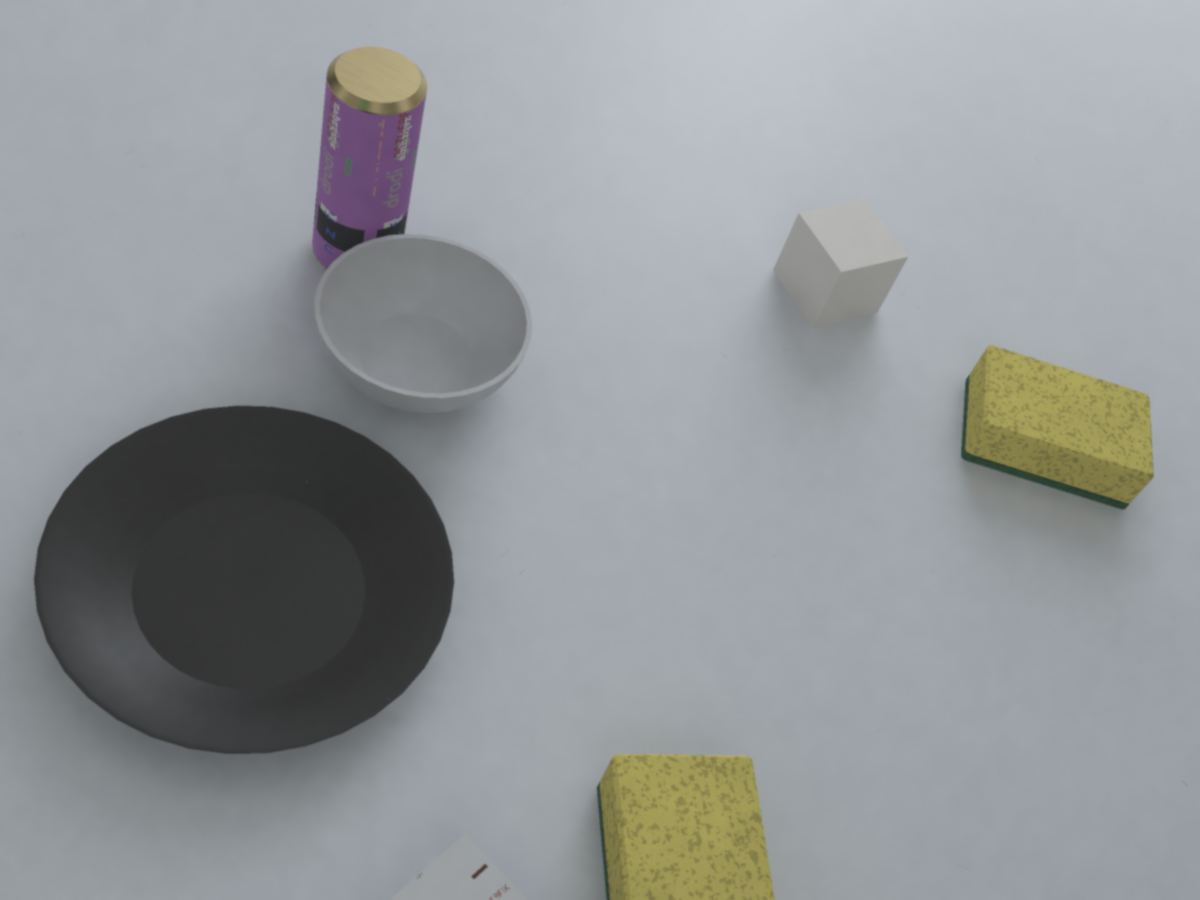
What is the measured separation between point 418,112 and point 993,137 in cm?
50.1

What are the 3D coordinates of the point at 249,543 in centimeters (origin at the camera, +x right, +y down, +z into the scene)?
(-17.6, 4.7, 72.0)

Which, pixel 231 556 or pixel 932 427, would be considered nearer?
pixel 231 556

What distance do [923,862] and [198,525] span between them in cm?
39.6

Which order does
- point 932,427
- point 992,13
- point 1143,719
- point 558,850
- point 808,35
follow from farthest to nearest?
point 992,13
point 808,35
point 932,427
point 1143,719
point 558,850

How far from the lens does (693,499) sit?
2.636ft

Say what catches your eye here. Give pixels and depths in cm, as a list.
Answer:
- can [366,149]: 76.3 cm
- sponge [1057,427]: 85.0 cm

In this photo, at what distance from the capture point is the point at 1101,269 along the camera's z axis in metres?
1.00

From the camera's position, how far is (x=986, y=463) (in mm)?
863

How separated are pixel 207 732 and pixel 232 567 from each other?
0.320ft

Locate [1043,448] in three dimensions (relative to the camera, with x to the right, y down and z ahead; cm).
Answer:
(26.1, -0.1, 84.3)

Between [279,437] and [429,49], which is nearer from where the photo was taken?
[279,437]

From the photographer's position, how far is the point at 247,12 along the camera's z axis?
0.97m

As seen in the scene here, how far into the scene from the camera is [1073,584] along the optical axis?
827 mm

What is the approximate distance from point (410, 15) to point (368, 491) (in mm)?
420

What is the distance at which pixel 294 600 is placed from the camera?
2.317ft

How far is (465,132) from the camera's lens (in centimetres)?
94.5

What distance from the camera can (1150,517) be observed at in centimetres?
87.2
